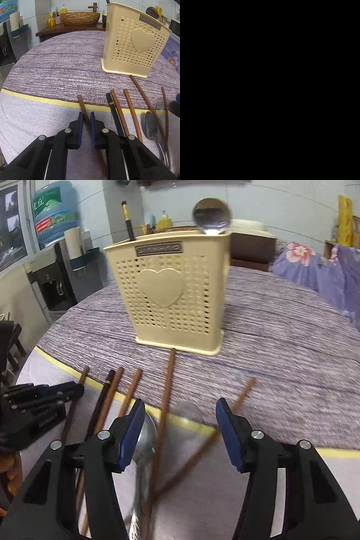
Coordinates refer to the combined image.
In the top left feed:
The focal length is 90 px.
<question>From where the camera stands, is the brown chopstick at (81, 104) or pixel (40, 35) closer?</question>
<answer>brown chopstick at (81, 104)</answer>
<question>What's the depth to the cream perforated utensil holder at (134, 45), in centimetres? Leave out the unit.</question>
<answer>13.3</answer>
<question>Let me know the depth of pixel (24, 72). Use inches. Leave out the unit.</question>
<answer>7.2</answer>
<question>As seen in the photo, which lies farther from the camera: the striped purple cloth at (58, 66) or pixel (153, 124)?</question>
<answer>striped purple cloth at (58, 66)</answer>
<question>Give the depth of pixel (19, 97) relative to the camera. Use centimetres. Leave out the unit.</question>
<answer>13.4</answer>
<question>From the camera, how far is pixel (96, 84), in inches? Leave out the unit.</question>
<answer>6.7</answer>
